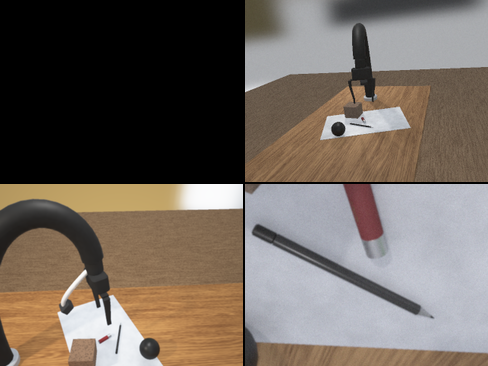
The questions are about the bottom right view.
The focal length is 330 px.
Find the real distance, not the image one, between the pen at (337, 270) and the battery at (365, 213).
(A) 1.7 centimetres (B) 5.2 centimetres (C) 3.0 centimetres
B
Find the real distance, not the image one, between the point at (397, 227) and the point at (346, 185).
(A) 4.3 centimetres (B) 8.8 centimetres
A
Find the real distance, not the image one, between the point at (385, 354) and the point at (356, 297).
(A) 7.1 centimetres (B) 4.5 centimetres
A
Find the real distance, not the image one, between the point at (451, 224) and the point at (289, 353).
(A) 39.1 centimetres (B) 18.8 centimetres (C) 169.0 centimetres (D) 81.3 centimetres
B
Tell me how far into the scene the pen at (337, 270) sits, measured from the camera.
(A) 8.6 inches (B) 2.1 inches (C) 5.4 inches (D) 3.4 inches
A
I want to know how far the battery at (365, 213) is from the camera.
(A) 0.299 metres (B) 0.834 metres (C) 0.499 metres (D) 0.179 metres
D
